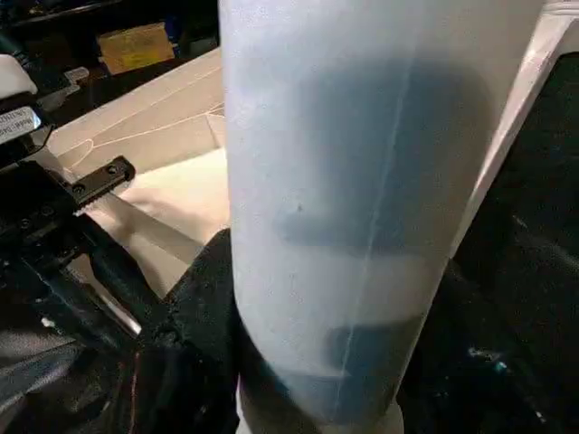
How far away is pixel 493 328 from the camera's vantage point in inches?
2.55

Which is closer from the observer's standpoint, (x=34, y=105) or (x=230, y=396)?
(x=230, y=396)

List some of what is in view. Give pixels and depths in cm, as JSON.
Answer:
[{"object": "close leg", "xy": [353, 208], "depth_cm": 4.9}]

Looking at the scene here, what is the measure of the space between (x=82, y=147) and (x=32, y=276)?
17.8 centimetres

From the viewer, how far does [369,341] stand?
0.06 m

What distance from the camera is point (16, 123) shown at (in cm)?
16.3

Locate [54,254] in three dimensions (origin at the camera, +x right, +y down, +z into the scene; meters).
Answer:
(-0.121, 0.018, 0.186)

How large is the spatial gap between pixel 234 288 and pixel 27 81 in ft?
0.54

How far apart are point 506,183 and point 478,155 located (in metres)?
0.20

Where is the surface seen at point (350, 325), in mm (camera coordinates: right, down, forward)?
(10, 18, 60)

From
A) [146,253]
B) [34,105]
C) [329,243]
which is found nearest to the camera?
[329,243]

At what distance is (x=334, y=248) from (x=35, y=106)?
181mm

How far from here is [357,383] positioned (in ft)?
0.22

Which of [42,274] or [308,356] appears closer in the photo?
[308,356]

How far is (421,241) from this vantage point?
54mm

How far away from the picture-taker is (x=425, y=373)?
6.9cm

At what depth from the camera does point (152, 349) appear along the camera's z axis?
62mm

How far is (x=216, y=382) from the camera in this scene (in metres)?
0.06
